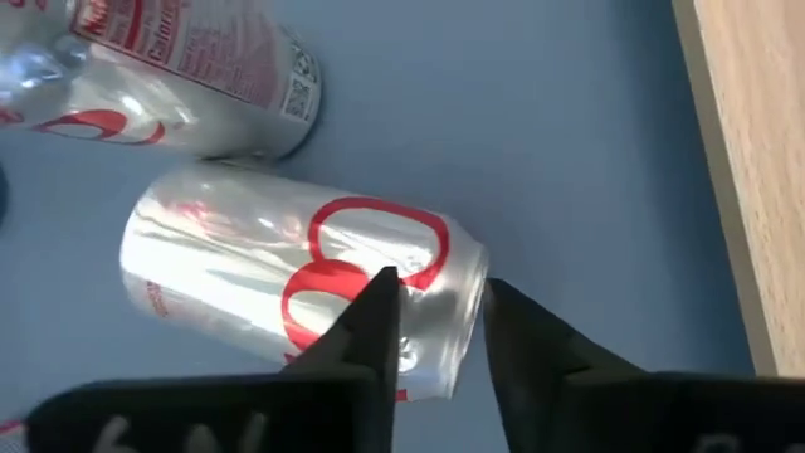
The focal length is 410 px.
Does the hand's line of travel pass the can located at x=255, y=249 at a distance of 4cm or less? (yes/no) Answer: no
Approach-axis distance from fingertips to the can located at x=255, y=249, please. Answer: Still 2.0cm.
